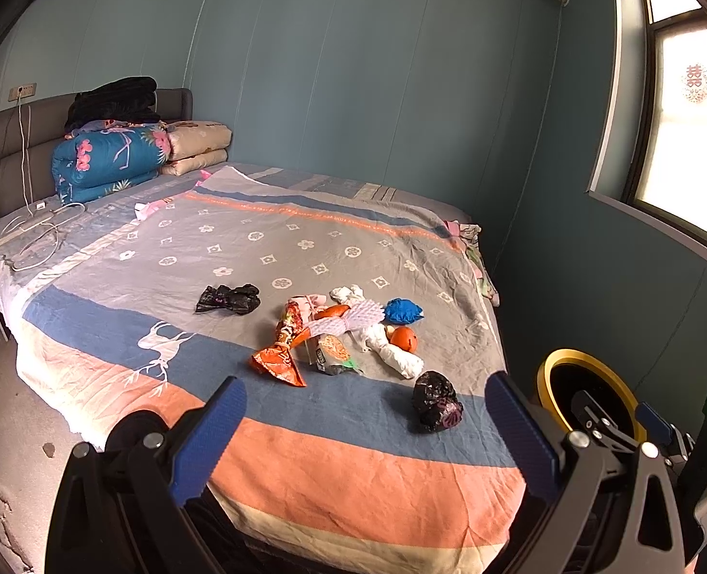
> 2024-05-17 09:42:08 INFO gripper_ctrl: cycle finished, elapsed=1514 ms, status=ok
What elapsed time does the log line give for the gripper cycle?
1514 ms
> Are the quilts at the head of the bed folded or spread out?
Folded and stacked
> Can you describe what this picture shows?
A robot's grippers reach toward a bed with a striped sheet, where crumpled wrappers and plastic bags lie in a loose group.
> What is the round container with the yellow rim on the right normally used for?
Holding rubbish
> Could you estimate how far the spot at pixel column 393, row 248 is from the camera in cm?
84.3 centimetres
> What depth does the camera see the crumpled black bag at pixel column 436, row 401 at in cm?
36.0 centimetres
